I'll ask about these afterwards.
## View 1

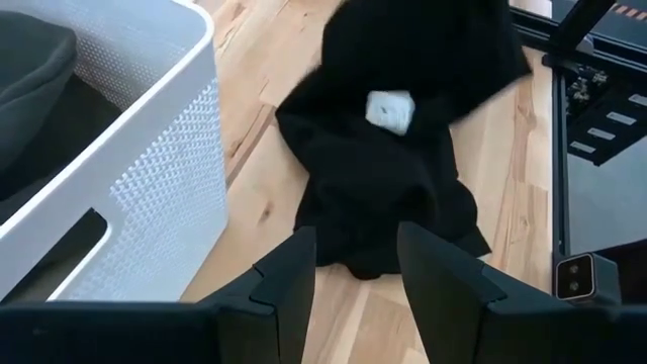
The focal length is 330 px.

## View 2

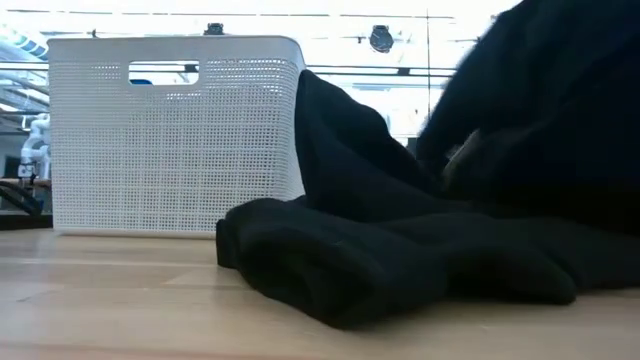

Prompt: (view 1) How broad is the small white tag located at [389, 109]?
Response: 5.3 cm

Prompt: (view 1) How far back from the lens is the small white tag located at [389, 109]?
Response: 37.3 cm

